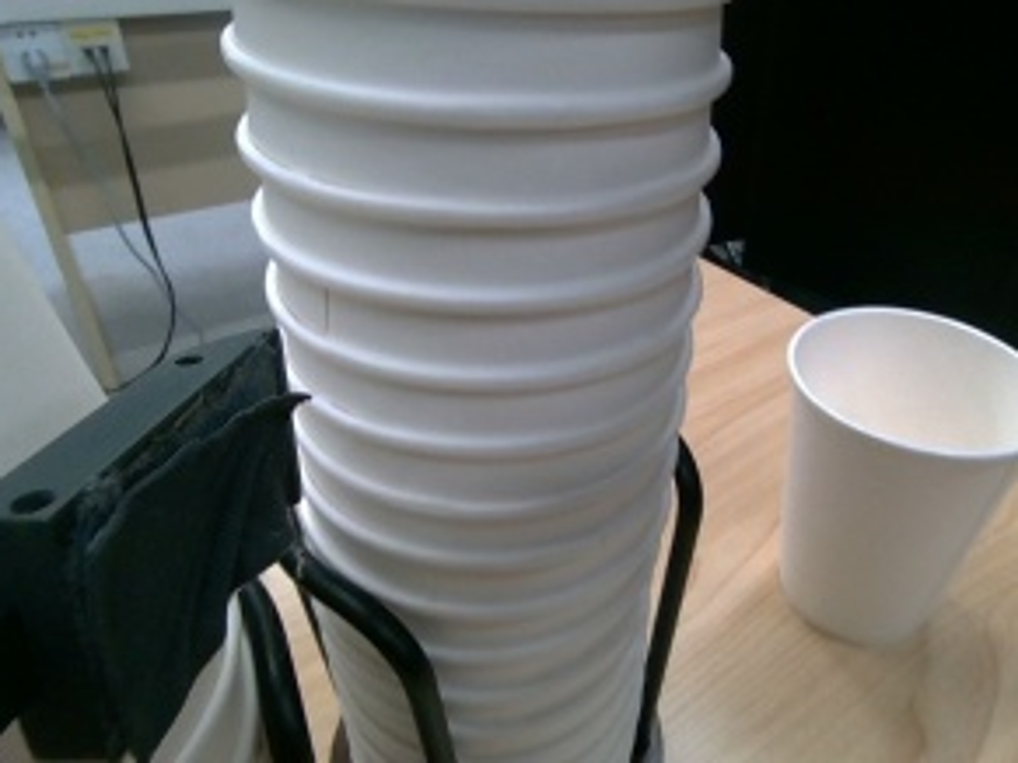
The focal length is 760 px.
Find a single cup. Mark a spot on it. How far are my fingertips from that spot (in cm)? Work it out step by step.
Where the fingertips would meet: at (655, 393), depth ≈ 11.4 cm
Single cup: at (907, 477), depth ≈ 23.5 cm
Ahead = object depth - fingertip depth = 23.5 - 11.4 = 12.1 cm
Right of the fingertips ≈ 8.8 cm
Down from the fingertips ≈ 3.4 cm
Straight-line distance = √(ahead² + right² + down²) = √(12.1² + 8.8² + 3.4²) = 15.3 cm
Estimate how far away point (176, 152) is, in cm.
137.3
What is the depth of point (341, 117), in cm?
10.6
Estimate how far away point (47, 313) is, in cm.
10.1
